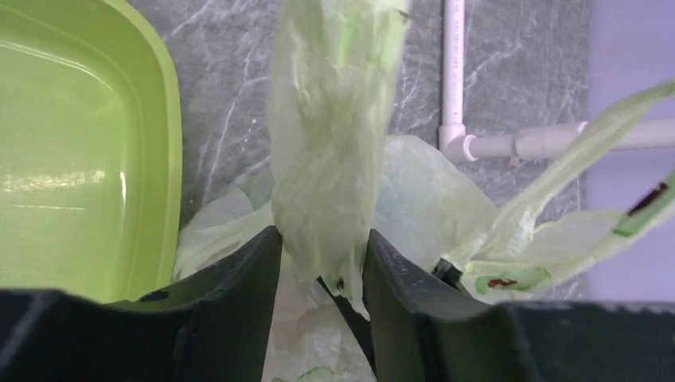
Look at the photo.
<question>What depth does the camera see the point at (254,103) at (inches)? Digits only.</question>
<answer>13.1</answer>
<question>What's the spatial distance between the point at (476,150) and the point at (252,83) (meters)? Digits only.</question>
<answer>0.265</answer>
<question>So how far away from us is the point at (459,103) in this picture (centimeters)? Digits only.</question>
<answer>44.7</answer>
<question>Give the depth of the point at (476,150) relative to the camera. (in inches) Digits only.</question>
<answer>16.1</answer>
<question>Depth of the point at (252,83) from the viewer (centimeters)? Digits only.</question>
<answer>33.2</answer>
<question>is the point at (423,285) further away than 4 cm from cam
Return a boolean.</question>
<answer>True</answer>
